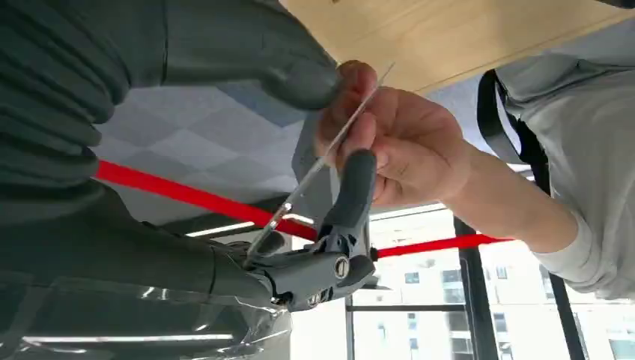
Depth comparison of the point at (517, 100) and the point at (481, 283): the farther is the point at (481, 283).
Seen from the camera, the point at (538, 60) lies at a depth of 70 centimeters.
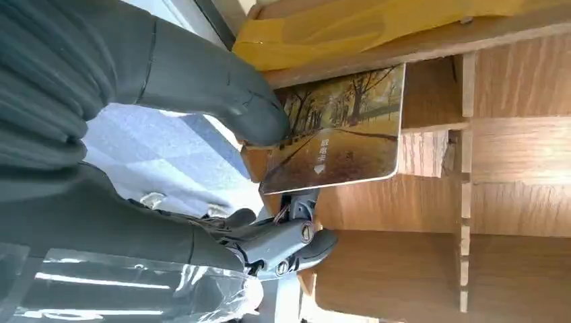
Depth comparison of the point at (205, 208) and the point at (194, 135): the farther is the point at (205, 208).
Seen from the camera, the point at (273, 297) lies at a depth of 117 centimeters.
